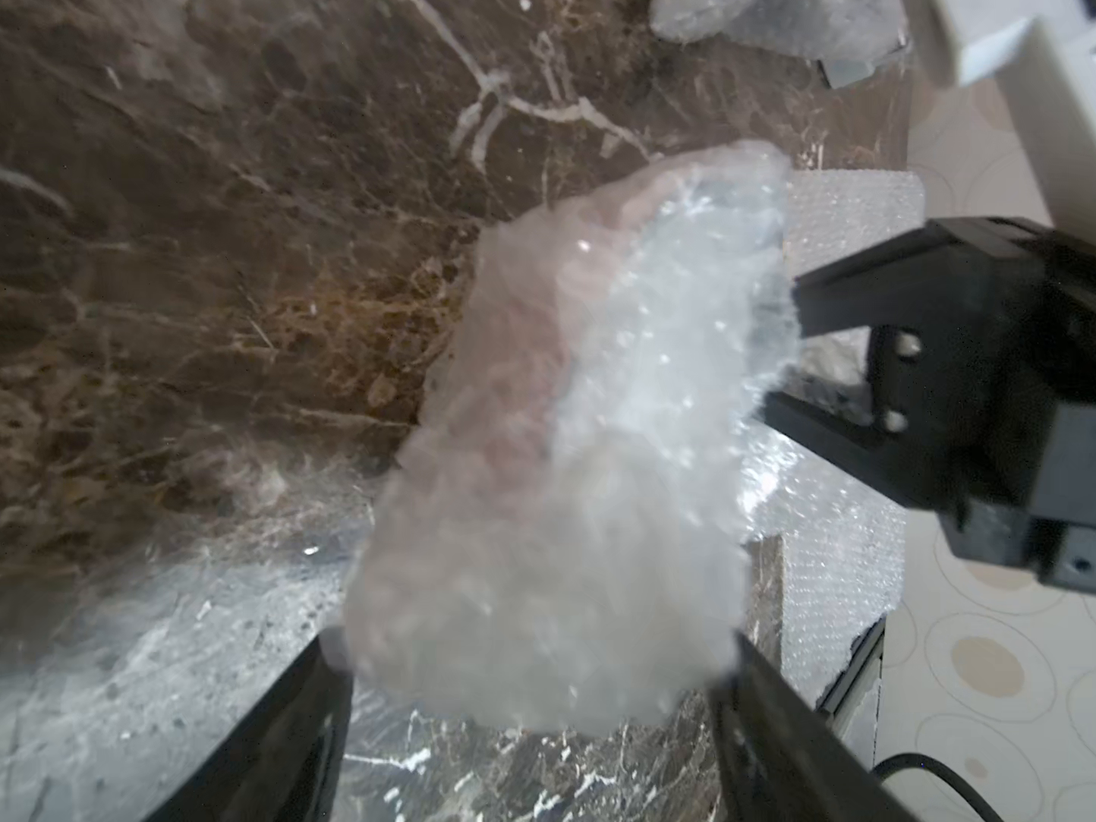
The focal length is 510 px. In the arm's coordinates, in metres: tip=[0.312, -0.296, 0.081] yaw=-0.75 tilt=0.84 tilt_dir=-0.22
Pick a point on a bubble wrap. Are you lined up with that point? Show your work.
Bubble wrap: pixel (819, 608)
Where the gripper would land if lowered straight down: (361, 545)
Error right in the picture ~ 0.382 m
Error up in the picture ~ -0.161 m
Picture right, in the arm's axes = (cos(yaw), sin(yaw)) = (cos(-0.75), sin(-0.75)) = (0.732, -0.682)
Picture up, in the arm's axes = (-sin(yaw), cos(yaw)) = (0.682, 0.732)
Move = error right * picture right + error up * picture up = 0.382 * (0.732, -0.682) + (-0.161) * (0.682, 0.732) = (0.170, -0.378) m
New position = tip + move = (0.312, -0.296) + (0.170, -0.378) = (0.482, -0.674) m
Distance to move = sqrt(0.170**2 + (-0.378)**2) = 0.414 m
Lined up (within 0.02 m)? 0.414 >= 0.02, so no
